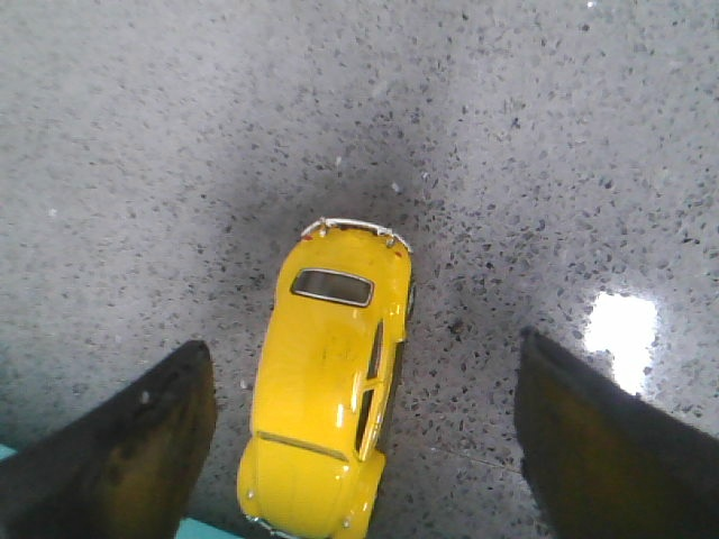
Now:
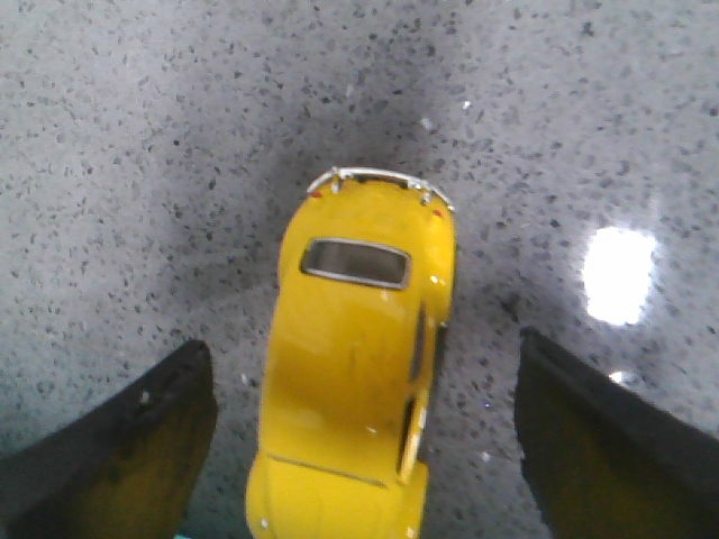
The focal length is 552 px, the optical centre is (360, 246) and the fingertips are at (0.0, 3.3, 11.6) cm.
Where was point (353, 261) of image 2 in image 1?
[331, 285]
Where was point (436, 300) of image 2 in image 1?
[393, 318]
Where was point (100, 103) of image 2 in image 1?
[146, 165]
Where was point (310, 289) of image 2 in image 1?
[298, 305]
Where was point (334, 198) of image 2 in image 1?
[321, 240]
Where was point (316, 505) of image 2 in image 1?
[292, 476]
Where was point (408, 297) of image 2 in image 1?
[370, 312]
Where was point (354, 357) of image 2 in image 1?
[326, 357]
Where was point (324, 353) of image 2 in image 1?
[303, 354]
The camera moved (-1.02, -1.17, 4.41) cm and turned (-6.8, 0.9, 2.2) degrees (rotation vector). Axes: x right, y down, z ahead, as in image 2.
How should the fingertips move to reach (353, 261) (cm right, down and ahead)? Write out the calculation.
Match in image 1: (331, 285)
Lens distortion: small
With the camera's turn undone = (331, 285) rotated by (6.8, -0.9, -2.2) degrees = (323, 221)
Parallax in y = 221 - 261 = -40 px
Pixels from centre = 221 - 246 = -25 px
Depth = (focal length * move down - pixels from centre * move ahead) / parallax = (552 * (-1.17) - (-25) * 4.41) / (-40) = (-645.84 - (-110.25)) / (-40) = -535.59 / (-40) = 13.4 cm
Right of the camera = (x - centre x) * depth / focal length = (353 - 360) * 13.4 / 552 = -0.2 cm
Down from the camera = (y - centre y) * depth / focal length = (261 - 246) * 13.4 / 552 = 0.4 cm
From the fingertips = (right, down, depth) - fingertips = (-0.2, 0.4, 13.4) - (0.0, 3.3, 11.6) = (-0.2, -2.9, 1.8) cm
Between the fingers? no
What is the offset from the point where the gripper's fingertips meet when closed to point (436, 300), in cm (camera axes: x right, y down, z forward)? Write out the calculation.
Match in image 1: (393, 318)
Lens distortion: small
With the camera's turn undone = (393, 318) rotated by (6.8, -0.9, -2.2) degrees = (386, 251)
Parallax in x = 386 - 436 = -50 px
Pixels from centre = 386 - 360 = 26 px
Depth = (focal length * move right - pixels from centre * move ahead) / parallax = (552 * (-1.02) - 26 * 4.41) / (-50) = (-563.04 - 114.66) / (-50) = -677.7 / (-50) = 13.6 cm
Right of the camera = (x - centre x) * depth / focal length = (436 - 360) * 13.6 / 552 = 1.9 cm
Down from the camera = (y - centre y) * depth / focal length = (300 - 246) * 13.6 / 552 = 1.3 cm
From the fingertips = (right, down, depth) - fingertips = (1.9, 1.3, 13.6) - (0.0, 3.3, 11.6) = (1.9, -2.0, 2.0) cm
Between the fingers? no
